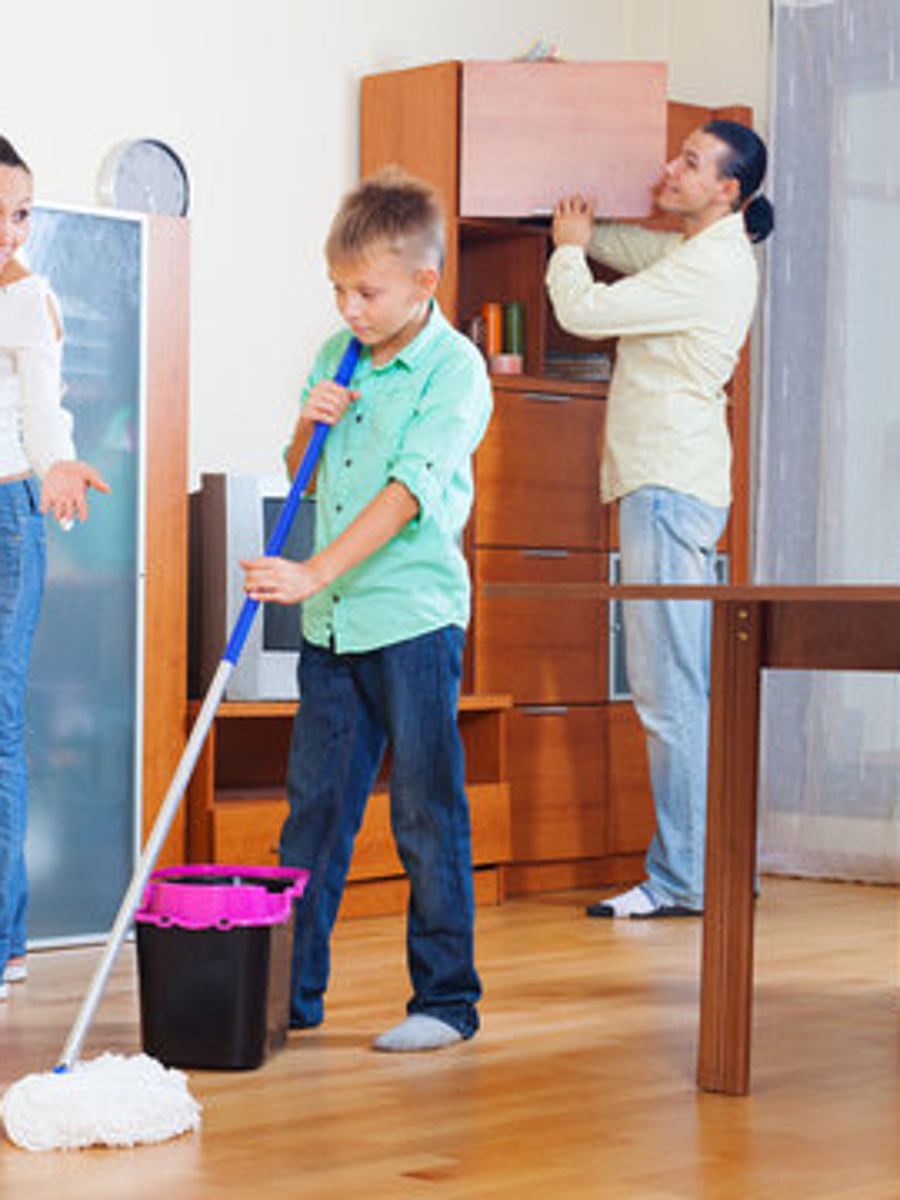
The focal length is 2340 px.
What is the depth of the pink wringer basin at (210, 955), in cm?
309.4
